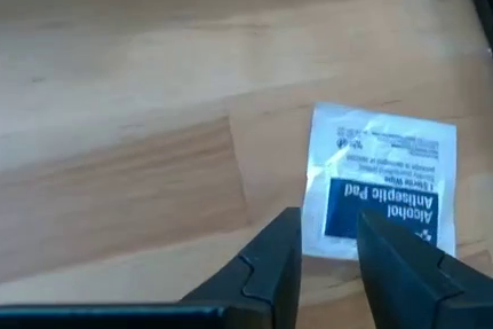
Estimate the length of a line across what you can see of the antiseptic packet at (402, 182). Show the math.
True size ≈ 5.3 cm
Endpoints: (307, 182), (455, 182)
Apparent size = 455 - 307 = 148 px
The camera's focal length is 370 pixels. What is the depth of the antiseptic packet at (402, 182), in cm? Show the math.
Distance from the camera = focal length × true size / apparent size = 370 × 5.3 / 148 = 13.2 cm
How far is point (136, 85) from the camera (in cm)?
12.7
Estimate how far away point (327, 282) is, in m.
0.120
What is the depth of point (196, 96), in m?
0.128
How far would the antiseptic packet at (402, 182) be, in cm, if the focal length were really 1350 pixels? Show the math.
Distance from the camera = focal length × true size / apparent size = 1350 × 5.3 / 148 = 48.3 cm
